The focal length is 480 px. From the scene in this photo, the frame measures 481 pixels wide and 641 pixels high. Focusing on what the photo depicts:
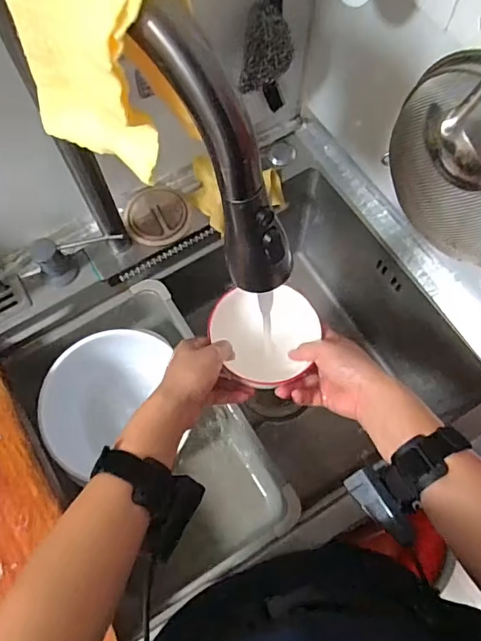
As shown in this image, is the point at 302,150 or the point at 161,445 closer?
the point at 161,445

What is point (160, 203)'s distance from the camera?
0.589m

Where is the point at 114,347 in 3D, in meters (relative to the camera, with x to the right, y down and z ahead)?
(-0.162, 0.035, 0.617)

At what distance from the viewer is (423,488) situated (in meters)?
0.375

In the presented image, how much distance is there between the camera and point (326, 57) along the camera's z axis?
0.538 metres

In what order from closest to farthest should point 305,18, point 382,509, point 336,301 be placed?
point 382,509, point 305,18, point 336,301

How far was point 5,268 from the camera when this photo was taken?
567 mm

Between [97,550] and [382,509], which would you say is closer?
[97,550]

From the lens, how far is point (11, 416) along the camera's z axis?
20.07 inches

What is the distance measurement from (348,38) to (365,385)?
0.352 meters

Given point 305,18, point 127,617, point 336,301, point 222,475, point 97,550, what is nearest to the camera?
point 97,550

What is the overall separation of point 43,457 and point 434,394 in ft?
1.635

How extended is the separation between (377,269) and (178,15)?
455 mm

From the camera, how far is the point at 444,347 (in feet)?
1.900

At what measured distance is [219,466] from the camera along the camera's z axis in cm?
60.5

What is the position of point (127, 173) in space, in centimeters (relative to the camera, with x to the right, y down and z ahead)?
(-13.9, -18.1, 59.5)

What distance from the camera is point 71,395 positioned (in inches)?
23.16

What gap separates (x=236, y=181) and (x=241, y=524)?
1.484ft

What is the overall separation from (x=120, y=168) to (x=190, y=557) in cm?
48.0

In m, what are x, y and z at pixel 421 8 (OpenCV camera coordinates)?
(0.147, -0.252, 0.392)

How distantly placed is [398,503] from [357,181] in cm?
38.6

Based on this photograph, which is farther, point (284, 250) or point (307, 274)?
point (307, 274)

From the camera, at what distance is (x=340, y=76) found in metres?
0.542
